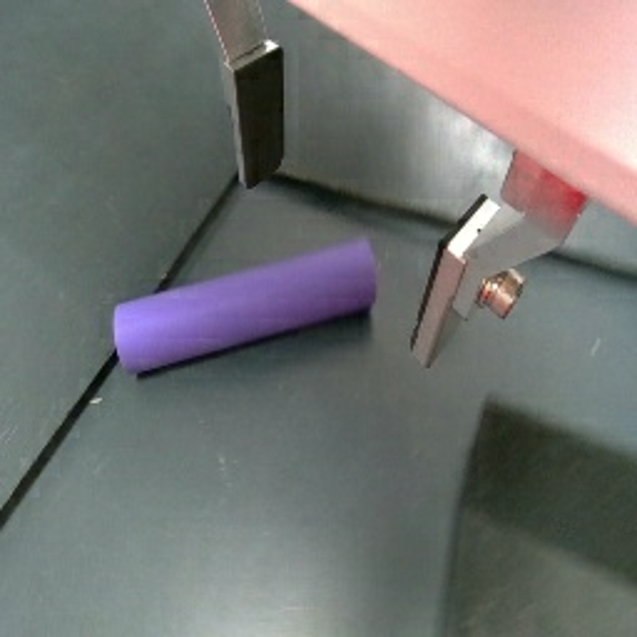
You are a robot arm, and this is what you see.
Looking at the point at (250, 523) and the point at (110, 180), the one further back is the point at (110, 180).
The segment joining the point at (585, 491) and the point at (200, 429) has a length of 7.2 inches.
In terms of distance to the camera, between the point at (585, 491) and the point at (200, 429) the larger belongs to the point at (200, 429).
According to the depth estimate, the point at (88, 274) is 9.1 inches from the camera.
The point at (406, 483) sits 7.6 inches from the camera.
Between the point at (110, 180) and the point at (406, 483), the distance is 8.8 inches.
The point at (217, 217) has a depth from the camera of 11.9 inches.
